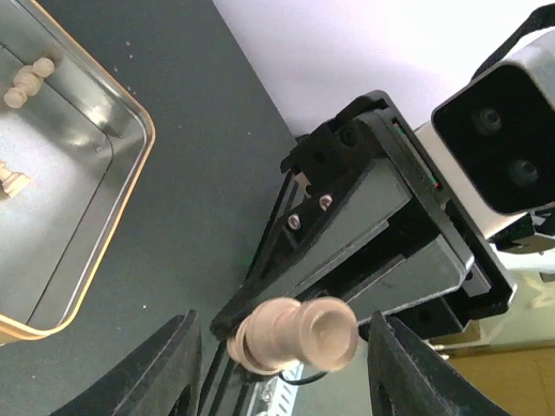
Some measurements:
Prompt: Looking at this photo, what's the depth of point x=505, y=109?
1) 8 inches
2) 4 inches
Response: 2

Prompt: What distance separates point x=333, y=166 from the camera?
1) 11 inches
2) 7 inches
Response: 2

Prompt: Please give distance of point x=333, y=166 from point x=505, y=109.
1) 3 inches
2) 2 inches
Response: 1

